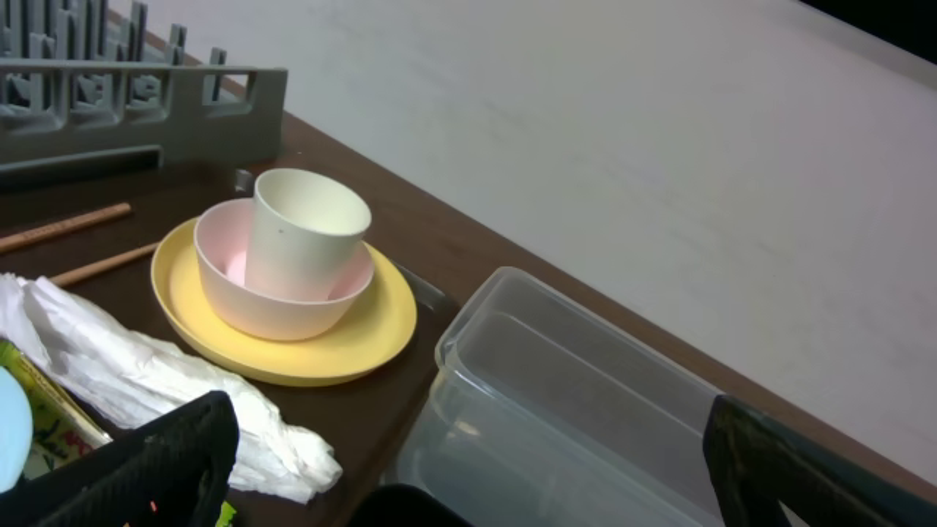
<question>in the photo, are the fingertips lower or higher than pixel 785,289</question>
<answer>lower</answer>
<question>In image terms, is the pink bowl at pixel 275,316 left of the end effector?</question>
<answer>yes</answer>
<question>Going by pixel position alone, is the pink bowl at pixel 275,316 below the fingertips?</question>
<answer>no</answer>
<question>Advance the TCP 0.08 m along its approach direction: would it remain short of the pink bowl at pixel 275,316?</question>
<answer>yes</answer>
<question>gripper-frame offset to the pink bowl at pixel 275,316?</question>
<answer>left 0.117 m, down 0.081 m, forward 0.178 m</answer>
